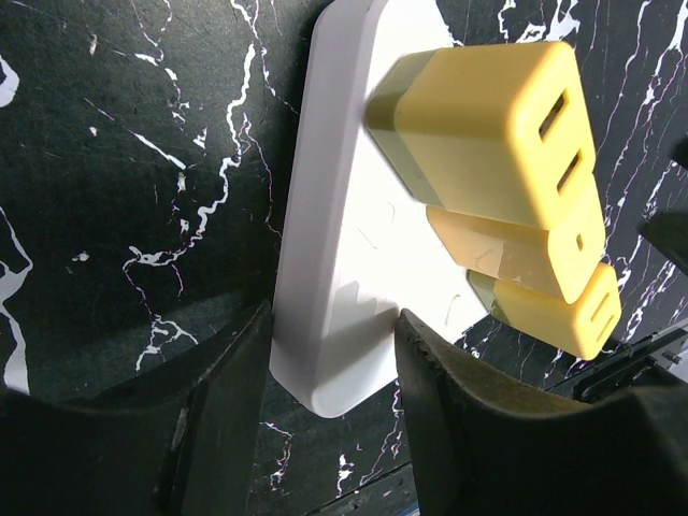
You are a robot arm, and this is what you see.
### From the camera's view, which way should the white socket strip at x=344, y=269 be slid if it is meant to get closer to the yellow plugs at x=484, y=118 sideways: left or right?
right

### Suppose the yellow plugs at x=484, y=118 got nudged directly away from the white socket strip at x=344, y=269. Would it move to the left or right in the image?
right

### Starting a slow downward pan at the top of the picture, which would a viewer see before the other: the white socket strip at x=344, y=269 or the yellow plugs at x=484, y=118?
the yellow plugs

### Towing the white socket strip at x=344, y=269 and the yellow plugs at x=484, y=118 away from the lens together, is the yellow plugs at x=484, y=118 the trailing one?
yes

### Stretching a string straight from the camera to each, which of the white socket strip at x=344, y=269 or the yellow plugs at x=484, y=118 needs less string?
the yellow plugs

